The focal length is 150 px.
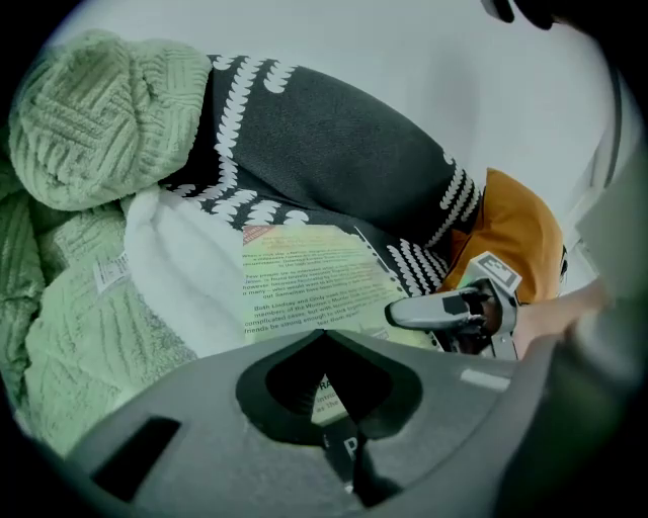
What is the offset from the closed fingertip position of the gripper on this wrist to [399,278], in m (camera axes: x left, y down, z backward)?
(-0.141, -0.010, -0.175)

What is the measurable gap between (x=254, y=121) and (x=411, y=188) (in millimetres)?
413

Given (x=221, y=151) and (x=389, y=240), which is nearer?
(x=221, y=151)

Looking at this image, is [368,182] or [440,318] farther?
[368,182]

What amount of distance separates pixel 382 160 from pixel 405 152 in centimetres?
7.1

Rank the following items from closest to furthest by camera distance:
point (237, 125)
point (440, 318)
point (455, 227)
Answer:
point (440, 318), point (237, 125), point (455, 227)

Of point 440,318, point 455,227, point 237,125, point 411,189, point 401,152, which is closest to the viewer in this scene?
point 440,318

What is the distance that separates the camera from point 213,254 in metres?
0.15

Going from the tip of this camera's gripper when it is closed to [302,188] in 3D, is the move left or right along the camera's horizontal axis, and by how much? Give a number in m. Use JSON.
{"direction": "left", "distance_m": 0.060}

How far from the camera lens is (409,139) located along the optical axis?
0.972 ft

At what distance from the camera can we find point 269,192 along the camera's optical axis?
0.34m

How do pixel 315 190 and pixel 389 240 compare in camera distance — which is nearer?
pixel 315 190

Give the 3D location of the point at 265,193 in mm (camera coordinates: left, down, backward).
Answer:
(139, -151, -334)

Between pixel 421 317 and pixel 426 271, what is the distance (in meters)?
0.32

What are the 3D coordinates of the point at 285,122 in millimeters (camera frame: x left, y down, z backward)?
(81, -278, -250)

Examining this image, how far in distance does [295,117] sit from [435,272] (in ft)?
1.72

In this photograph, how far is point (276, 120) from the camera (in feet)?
0.81

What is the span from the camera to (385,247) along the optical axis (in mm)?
351

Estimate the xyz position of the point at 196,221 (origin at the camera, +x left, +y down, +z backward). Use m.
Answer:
(0.180, -0.051, -0.176)

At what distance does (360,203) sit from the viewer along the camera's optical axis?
0.38 metres

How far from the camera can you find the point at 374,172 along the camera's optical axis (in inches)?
13.08

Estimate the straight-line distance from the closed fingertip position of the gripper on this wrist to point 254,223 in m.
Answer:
0.21

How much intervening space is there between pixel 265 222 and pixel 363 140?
11.10 inches

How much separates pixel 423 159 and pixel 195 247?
511 mm

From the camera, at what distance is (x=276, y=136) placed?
26.3 cm

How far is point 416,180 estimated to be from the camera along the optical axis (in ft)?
1.16
